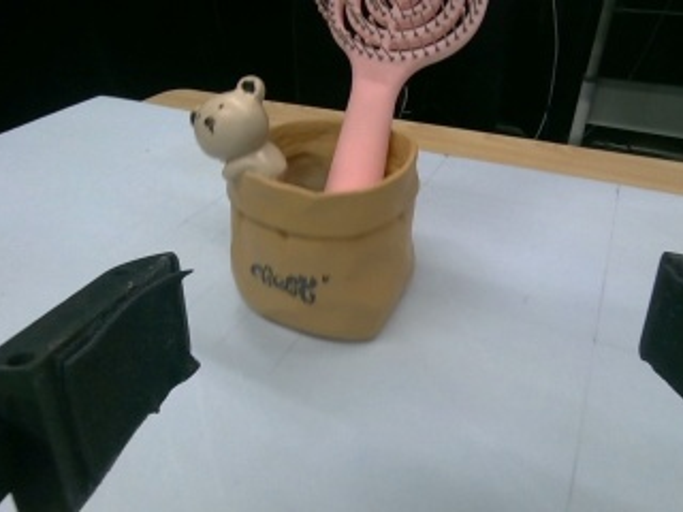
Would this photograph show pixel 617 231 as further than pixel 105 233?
No

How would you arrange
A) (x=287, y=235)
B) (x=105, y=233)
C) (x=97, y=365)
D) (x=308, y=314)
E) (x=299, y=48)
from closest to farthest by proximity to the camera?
(x=97, y=365) → (x=287, y=235) → (x=308, y=314) → (x=105, y=233) → (x=299, y=48)

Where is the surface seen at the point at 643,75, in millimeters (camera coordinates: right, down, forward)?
(929, -556, 1354)

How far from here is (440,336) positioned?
204 mm

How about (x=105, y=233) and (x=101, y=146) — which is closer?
(x=105, y=233)

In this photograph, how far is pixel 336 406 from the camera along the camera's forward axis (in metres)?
0.18

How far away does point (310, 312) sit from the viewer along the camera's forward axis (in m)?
0.19

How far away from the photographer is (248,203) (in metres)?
0.18

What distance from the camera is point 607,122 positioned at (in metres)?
1.44

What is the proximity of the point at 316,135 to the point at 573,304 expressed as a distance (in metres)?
0.14

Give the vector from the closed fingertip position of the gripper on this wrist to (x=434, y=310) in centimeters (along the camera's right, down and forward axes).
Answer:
(2.7, 1.9, 10.5)

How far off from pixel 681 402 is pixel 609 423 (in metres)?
0.03

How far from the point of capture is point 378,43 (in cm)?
19.5

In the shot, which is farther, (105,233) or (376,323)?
(105,233)

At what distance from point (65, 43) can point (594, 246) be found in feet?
4.25

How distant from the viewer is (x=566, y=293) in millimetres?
217

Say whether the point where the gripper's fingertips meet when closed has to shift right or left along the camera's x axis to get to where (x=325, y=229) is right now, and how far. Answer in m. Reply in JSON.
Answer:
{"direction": "left", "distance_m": 0.022}

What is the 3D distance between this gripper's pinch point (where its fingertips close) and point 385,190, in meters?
0.06

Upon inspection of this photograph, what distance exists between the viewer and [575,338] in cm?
19.5

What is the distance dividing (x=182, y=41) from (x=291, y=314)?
4.650ft

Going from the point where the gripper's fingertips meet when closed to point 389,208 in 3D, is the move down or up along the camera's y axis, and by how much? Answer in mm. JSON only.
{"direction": "up", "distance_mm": 24}

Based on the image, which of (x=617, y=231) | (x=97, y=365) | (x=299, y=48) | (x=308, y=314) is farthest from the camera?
(x=299, y=48)

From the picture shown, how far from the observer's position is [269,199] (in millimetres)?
170

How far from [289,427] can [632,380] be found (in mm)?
136

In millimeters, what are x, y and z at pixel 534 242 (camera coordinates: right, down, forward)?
(108, -8, 252)

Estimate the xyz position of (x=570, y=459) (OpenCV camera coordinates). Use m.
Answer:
(0.079, 0.070, 0.153)

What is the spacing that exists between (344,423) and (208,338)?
7.9 cm
